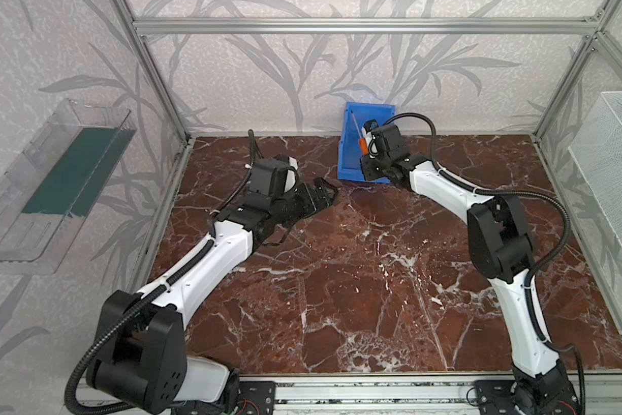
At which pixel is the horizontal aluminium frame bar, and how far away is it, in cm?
(141, 26), 95.5 cm
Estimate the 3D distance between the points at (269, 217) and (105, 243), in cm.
51.4
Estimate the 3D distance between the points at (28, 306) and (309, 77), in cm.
82.6
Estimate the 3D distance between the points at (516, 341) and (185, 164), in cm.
101.1
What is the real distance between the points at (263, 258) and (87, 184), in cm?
44.2
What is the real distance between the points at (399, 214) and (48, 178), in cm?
79.3
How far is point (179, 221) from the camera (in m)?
1.032
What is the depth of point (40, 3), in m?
0.703
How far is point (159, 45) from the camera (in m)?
1.014
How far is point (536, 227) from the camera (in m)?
1.030
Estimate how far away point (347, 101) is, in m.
1.187
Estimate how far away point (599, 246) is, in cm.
100.1
